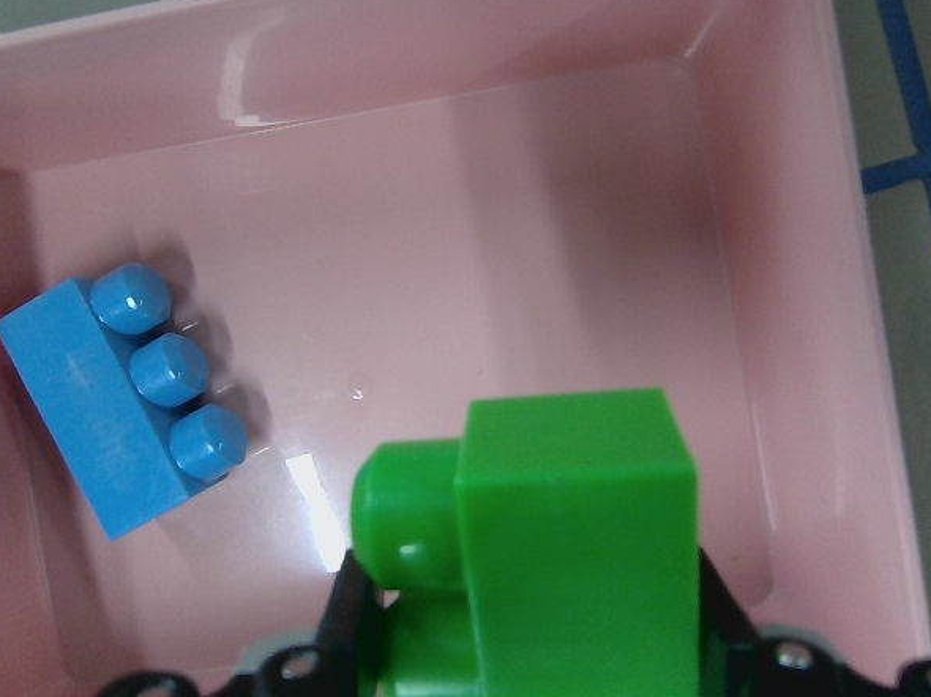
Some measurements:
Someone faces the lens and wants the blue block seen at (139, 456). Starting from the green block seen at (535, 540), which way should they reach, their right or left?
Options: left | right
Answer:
right
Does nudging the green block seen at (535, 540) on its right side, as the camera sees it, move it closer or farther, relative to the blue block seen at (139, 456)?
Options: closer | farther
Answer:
closer
